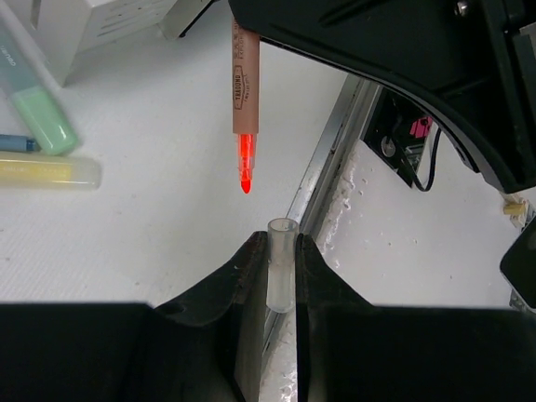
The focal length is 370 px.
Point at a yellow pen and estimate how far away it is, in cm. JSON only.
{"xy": [21, 169], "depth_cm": 24.0}
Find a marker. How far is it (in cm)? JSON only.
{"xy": [245, 40], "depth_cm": 14.0}
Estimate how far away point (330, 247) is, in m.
0.428
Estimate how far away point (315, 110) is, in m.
0.425
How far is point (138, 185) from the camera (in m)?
0.300
